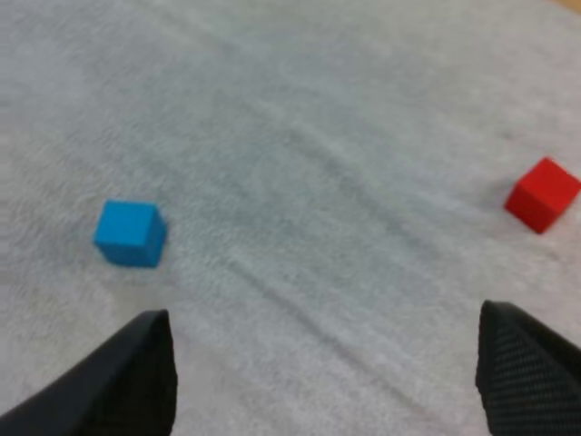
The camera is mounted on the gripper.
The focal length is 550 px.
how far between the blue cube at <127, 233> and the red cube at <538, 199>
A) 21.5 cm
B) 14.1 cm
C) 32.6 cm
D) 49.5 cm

C

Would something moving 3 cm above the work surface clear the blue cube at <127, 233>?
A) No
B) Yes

A

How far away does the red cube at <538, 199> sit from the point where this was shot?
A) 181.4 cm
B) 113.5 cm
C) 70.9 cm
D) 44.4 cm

D

